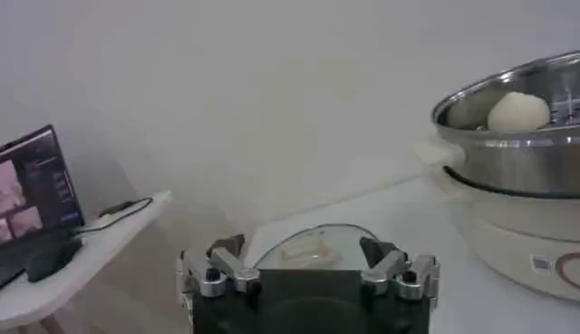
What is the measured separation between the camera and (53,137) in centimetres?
70.7

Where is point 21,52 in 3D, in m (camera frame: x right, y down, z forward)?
(-0.685, -0.295, 0.765)

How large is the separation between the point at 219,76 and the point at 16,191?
0.585 metres

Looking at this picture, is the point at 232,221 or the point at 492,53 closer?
the point at 492,53

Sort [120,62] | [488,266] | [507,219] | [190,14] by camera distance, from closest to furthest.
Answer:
[507,219]
[488,266]
[190,14]
[120,62]

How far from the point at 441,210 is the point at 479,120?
0.641ft

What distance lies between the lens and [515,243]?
35.3 cm

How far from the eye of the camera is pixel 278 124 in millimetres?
743

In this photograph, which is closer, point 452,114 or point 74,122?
point 452,114

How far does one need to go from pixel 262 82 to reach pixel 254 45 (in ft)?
0.269

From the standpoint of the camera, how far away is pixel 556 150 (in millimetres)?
263

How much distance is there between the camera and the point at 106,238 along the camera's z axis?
1.838ft

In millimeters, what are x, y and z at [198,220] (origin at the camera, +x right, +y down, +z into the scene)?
(-264, 154, 875)

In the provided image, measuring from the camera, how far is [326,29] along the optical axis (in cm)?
65.0

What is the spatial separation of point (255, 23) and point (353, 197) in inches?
19.00

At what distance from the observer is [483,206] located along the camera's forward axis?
361 millimetres

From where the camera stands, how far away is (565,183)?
272mm

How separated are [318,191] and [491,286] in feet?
1.471

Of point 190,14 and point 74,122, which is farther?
point 74,122

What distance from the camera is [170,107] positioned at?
0.763 metres

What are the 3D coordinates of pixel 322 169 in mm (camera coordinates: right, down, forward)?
(88, 5, 770)

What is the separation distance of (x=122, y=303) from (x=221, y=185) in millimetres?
614

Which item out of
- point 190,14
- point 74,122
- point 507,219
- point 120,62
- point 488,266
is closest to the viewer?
point 507,219
